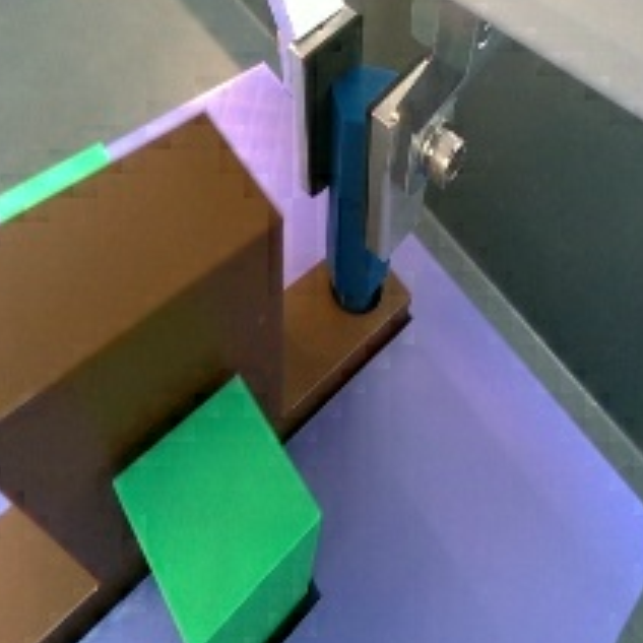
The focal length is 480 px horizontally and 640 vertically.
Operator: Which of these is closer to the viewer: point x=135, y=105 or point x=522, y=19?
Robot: point x=522, y=19
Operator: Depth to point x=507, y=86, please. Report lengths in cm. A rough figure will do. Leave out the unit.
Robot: 23
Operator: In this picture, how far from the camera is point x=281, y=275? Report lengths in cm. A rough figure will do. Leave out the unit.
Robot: 10
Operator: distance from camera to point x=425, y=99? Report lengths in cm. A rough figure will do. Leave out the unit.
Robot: 11
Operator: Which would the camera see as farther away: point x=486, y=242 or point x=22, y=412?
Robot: point x=486, y=242
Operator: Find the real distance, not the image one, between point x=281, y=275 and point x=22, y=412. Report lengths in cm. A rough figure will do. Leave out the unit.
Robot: 5
